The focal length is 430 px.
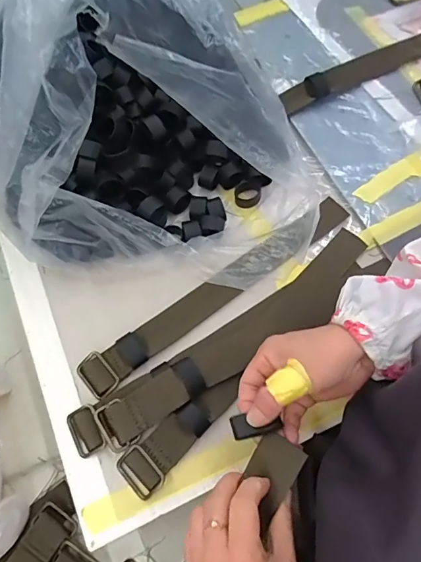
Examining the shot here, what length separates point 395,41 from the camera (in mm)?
592

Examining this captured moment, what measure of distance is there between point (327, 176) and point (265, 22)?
0.882ft

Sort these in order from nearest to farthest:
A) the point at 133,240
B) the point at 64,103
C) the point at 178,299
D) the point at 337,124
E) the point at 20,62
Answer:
the point at 20,62
the point at 64,103
the point at 133,240
the point at 178,299
the point at 337,124

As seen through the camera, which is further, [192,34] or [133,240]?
[133,240]

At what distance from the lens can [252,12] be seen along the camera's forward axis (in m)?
0.618

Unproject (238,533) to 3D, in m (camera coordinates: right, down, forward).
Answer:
(0.018, 0.159, 0.275)

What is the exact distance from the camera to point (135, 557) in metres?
0.442

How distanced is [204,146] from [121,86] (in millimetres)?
113

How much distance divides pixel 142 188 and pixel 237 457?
0.959 feet

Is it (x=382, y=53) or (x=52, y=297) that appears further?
(x=382, y=53)

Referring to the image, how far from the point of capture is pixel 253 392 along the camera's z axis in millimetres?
351

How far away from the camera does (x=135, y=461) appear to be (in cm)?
39.3

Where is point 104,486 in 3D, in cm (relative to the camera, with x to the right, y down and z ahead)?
(-9.5, 18.4, 39.2)

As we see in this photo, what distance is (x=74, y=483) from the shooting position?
1.300 ft

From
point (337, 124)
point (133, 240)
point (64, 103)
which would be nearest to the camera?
point (64, 103)

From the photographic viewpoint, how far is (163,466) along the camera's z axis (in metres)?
0.392

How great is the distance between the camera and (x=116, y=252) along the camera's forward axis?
465mm

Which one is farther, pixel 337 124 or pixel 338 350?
pixel 337 124

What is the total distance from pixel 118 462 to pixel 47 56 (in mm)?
341

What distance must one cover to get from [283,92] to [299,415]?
0.413 m

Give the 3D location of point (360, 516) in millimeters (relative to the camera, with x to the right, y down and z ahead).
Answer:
(86, 135, 248)

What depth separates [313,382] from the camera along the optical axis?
0.320 m

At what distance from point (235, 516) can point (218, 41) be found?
37.2 centimetres
